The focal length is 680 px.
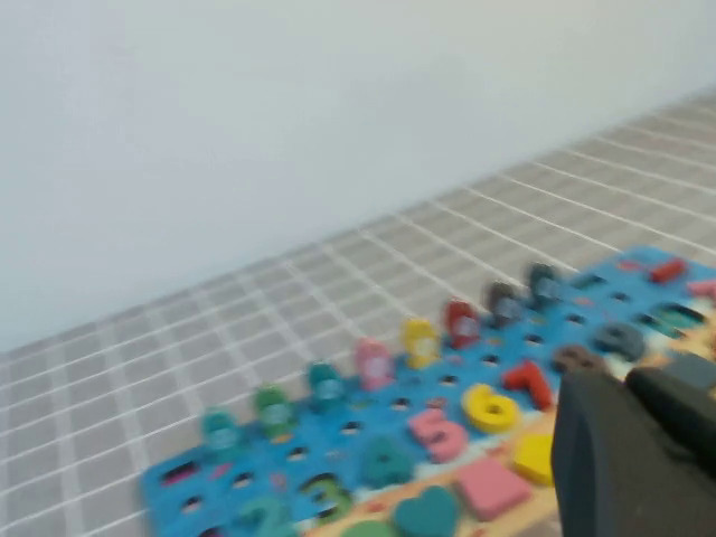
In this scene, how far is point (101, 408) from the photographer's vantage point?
488 millimetres

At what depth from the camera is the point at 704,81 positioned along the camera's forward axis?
890 mm

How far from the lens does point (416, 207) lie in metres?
0.75

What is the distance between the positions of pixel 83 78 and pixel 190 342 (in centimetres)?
22.9

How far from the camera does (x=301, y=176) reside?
26.13 inches

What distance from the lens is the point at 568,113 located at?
0.80 m

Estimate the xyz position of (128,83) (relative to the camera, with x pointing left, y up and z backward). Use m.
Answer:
(0.184, 0.161, -0.565)

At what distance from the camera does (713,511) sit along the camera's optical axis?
6.8 cm

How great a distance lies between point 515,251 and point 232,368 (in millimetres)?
274

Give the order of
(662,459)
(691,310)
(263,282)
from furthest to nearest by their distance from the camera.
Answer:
(263,282), (691,310), (662,459)

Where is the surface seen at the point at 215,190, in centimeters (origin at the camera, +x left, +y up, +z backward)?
(12.6, 8.1, -63.0)

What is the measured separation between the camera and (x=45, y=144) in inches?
21.81

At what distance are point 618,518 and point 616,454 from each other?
0.055 feet

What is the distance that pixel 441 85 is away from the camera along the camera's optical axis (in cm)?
70.5

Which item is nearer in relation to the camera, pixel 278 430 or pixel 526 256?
pixel 278 430

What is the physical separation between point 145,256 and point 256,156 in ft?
0.45

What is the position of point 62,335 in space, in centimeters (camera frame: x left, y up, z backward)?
(25.6, -5.1, -60.5)

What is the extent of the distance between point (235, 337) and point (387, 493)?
0.22 metres

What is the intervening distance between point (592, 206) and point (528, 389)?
0.30 m

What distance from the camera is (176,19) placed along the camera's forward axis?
563mm

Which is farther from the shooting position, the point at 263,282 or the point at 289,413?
the point at 263,282

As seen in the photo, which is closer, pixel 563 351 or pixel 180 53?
pixel 563 351

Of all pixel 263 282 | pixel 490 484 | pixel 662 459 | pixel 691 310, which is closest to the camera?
pixel 662 459
